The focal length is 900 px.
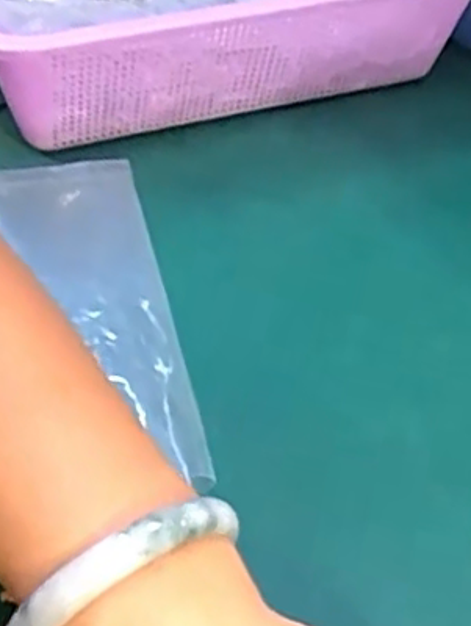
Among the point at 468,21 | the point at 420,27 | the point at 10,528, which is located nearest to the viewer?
the point at 10,528

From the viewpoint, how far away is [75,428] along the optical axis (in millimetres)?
239

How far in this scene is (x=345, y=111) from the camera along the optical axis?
20.20 inches

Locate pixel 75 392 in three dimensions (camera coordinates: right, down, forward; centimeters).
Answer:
(-4.4, 2.2, 24.6)

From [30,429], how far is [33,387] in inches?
0.49

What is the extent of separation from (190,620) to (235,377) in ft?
0.583

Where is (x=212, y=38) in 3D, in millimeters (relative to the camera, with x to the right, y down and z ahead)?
(-11, -133, 431)

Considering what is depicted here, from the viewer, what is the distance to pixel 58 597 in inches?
8.30

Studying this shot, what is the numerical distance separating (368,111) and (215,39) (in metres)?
0.118

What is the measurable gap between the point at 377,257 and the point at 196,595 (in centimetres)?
23.0

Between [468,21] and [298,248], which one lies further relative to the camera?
[468,21]

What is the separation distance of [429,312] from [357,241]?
0.172ft

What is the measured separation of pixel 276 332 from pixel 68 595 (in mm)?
202

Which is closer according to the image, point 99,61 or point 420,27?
point 99,61

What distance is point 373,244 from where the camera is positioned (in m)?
0.424

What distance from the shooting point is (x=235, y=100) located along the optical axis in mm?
485

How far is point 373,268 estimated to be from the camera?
412mm

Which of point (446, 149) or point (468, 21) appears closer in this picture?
point (446, 149)

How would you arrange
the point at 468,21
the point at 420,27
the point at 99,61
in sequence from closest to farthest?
the point at 99,61 → the point at 420,27 → the point at 468,21

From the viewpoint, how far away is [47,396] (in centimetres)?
24.2

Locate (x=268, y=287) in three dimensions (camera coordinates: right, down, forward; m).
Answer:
(0.015, -0.012, 0.415)

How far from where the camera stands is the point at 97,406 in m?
0.247

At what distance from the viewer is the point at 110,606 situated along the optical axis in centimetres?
21.1
